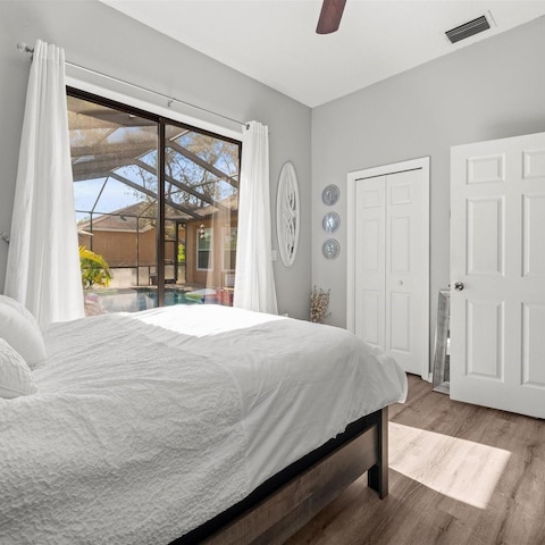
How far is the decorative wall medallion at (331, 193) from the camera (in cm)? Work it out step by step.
Endpoints: (330, 184), (330, 206)
Real size ≈ 25.3 cm
Apparent size = 206 − 184 = 22 px
Focal length ≈ 370 px
Depth = focal length × real size ÷ apparent size = 370 × 25.3 ÷ 22 = 425.5 cm
